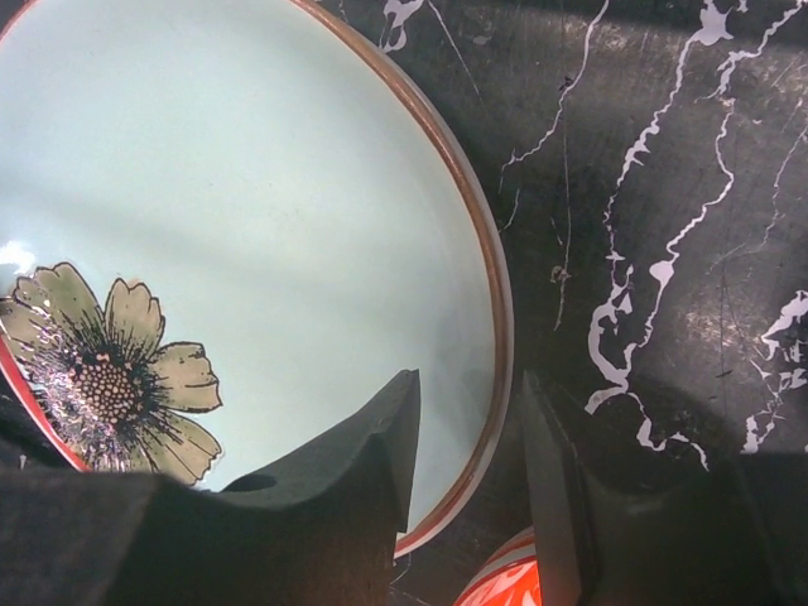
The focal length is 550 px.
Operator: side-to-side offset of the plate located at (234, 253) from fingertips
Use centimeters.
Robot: left: 7.2 centimeters
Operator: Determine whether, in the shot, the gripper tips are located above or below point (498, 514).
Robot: above
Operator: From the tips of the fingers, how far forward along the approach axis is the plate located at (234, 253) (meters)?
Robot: 0.049 meters
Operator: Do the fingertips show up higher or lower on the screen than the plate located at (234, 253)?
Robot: lower
